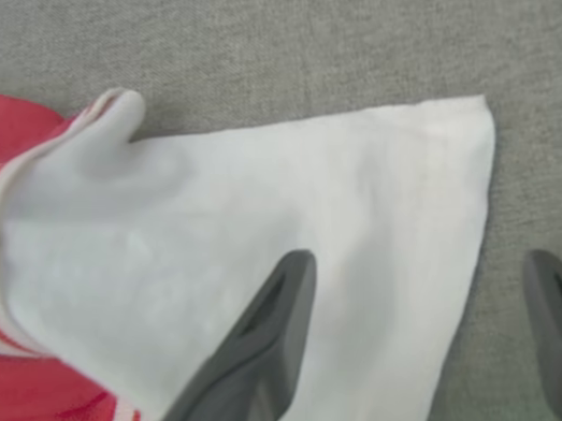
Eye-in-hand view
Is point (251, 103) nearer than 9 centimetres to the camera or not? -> no
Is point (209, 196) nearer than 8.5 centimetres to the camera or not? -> no
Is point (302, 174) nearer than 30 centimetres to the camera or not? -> yes
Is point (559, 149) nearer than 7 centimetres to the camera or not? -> no
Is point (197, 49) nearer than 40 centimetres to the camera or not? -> yes
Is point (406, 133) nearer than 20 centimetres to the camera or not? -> yes
